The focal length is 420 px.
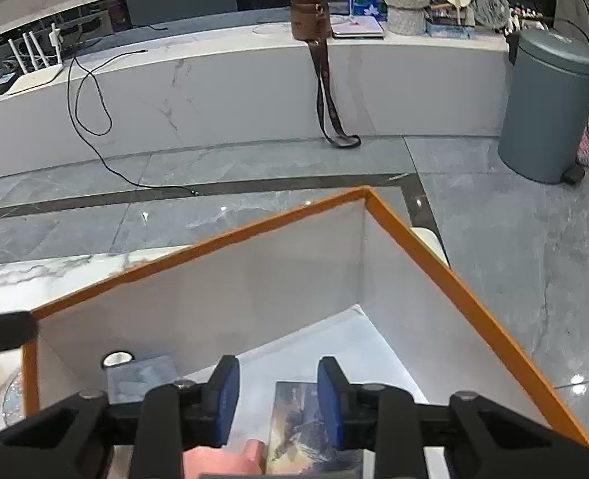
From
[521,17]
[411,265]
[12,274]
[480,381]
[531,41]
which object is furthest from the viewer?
[521,17]

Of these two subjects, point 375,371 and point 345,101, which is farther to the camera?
point 345,101

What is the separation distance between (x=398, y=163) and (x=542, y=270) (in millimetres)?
492

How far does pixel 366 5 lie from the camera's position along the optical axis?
1.182 metres

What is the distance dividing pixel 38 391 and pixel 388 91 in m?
1.162

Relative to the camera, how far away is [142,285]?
21.8 cm

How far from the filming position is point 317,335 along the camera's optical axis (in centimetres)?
30.7

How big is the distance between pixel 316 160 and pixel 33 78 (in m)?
0.968

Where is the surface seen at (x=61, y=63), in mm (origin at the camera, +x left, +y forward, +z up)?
(764, 1181, 596)

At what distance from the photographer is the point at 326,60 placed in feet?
3.557

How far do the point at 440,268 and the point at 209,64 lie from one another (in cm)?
105.8

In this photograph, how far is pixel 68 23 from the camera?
3.786ft

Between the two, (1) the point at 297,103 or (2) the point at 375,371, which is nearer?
(2) the point at 375,371

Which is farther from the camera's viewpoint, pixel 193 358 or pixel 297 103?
pixel 297 103

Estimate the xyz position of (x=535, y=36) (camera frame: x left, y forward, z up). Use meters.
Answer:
(-0.621, 0.887, 0.530)

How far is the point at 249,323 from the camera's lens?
0.280 metres

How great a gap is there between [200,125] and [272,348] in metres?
1.042

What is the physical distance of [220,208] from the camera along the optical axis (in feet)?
3.503

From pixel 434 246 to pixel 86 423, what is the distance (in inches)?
13.45

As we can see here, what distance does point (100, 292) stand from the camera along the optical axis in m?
0.207

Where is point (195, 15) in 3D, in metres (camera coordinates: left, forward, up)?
(0.323, 1.266, 0.753)

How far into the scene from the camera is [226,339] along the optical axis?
280 millimetres

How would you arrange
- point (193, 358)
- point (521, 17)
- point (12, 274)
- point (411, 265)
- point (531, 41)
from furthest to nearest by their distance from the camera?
point (521, 17)
point (531, 41)
point (12, 274)
point (193, 358)
point (411, 265)
